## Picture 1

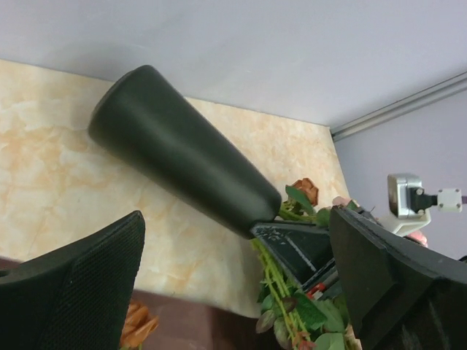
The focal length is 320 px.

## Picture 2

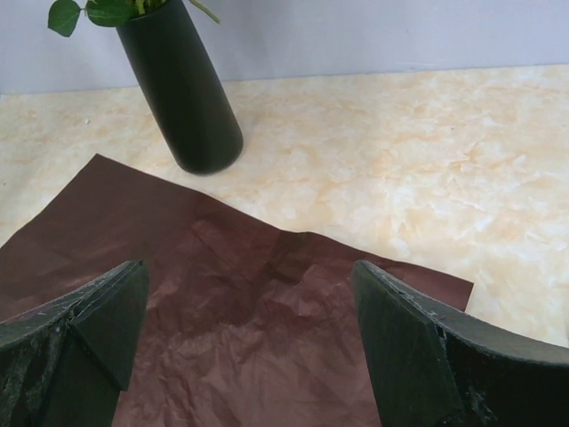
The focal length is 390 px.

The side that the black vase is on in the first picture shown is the left.
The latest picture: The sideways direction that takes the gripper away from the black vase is right.
